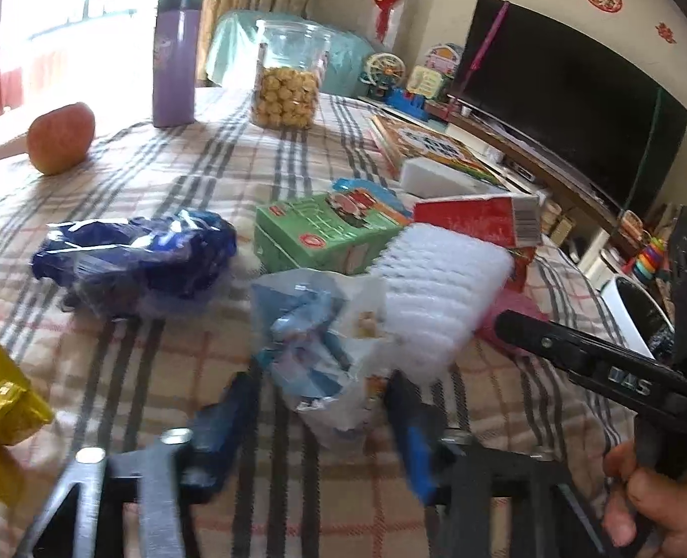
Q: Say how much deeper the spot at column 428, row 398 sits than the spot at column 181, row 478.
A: roughly 87 mm
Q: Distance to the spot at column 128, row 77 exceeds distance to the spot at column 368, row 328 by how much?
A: roughly 2078 mm
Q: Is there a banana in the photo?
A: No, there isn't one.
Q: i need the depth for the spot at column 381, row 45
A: roughly 1643 mm
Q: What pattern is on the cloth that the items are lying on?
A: Plaid, or checked
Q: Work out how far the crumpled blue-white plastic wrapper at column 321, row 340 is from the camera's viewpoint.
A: roughly 91 mm
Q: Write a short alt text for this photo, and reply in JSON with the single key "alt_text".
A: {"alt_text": "A gripper reaches toward a crumpled wrapper on a cluttered table with boxes, a piece of fruit and a clear jar, with a large dark screen in the background."}
